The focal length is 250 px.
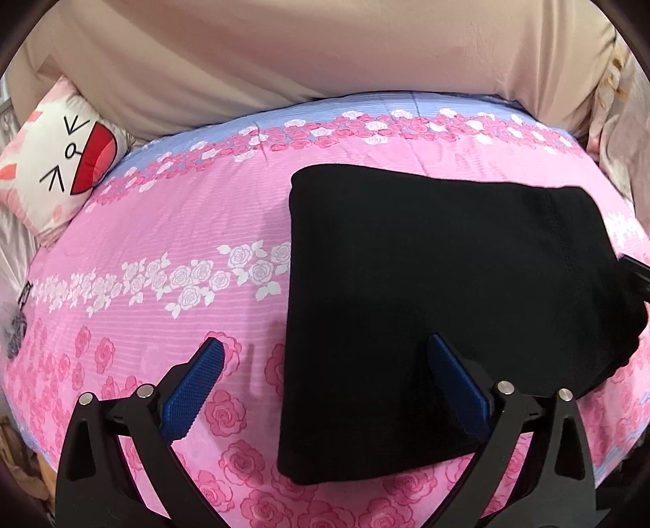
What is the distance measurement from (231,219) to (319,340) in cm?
18.3

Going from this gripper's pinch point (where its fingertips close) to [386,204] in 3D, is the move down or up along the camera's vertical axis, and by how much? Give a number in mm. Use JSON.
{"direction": "up", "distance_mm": 72}

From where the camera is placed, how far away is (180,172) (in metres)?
0.342

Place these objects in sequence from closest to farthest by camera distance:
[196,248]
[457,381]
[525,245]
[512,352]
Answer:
[457,381] < [512,352] < [525,245] < [196,248]

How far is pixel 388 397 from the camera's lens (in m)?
0.094

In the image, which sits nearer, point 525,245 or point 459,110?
point 525,245

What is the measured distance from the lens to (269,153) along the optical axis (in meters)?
0.325

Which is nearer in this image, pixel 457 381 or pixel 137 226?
pixel 457 381

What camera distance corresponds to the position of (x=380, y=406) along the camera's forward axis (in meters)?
0.092

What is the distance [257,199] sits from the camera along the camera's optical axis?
0.259 meters

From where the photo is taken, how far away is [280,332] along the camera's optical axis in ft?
0.542

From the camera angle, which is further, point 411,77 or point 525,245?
point 411,77

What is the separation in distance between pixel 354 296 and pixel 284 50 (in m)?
0.416

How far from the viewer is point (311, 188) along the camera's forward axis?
170mm

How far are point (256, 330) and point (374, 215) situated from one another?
11.1cm

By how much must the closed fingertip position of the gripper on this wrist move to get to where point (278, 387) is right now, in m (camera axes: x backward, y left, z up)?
(-0.011, 0.028, -0.043)

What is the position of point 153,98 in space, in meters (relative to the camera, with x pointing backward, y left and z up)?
(-0.349, 0.365, 0.353)

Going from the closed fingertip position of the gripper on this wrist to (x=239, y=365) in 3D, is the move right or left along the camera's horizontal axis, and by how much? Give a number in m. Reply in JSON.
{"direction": "left", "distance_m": 0.057}

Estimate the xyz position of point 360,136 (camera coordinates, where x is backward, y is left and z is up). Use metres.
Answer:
(-0.330, -0.053, 0.186)

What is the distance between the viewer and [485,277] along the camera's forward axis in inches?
4.82

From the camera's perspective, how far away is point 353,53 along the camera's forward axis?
302mm

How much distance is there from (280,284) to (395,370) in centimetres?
11.5

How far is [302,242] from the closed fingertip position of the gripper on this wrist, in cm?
5.1

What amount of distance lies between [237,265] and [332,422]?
0.155 m

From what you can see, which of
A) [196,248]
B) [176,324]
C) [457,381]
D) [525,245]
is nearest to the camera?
[457,381]

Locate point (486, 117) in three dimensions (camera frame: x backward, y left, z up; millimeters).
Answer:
(-355, -321, 290)

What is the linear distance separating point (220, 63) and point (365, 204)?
42.2 cm
